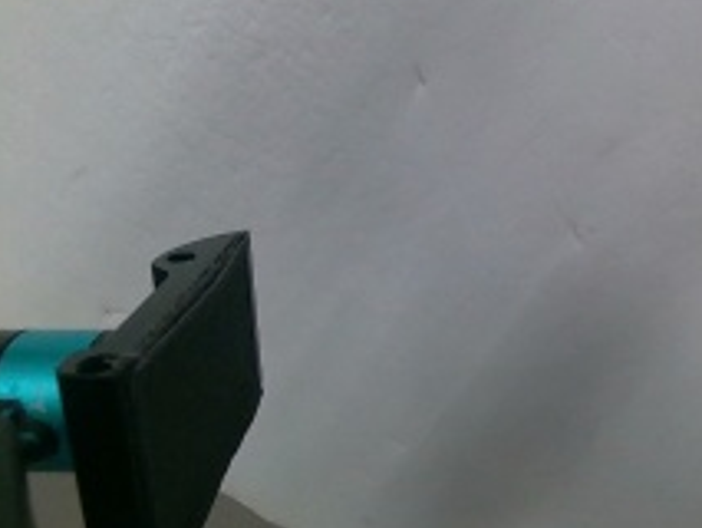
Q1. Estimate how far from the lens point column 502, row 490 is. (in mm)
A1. 157mm

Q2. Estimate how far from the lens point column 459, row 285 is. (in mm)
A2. 151mm

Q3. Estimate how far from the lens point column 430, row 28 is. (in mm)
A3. 143mm

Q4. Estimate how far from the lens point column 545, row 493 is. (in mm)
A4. 154mm

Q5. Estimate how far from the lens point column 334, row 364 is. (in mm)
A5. 161mm

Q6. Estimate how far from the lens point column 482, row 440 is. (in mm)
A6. 156mm

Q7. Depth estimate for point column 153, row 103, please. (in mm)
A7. 161mm

